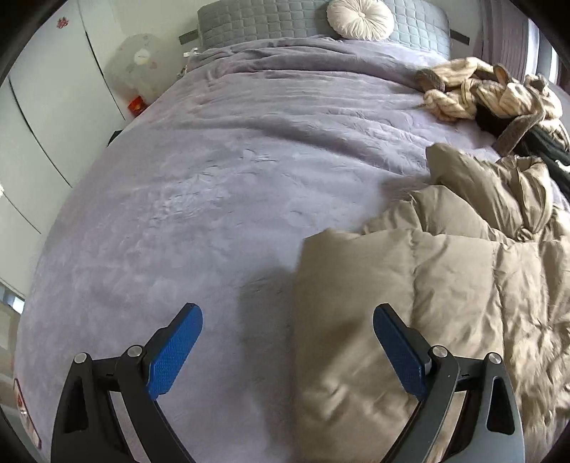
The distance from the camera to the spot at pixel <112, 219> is 28 cm.
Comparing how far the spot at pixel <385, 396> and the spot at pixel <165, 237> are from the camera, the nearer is the spot at pixel <385, 396>.
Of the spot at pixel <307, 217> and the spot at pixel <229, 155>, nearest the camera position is the spot at pixel <307, 217>.
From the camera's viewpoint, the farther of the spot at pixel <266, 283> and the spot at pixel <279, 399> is the spot at pixel <266, 283>.
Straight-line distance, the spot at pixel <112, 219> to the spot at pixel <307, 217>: 31 cm.
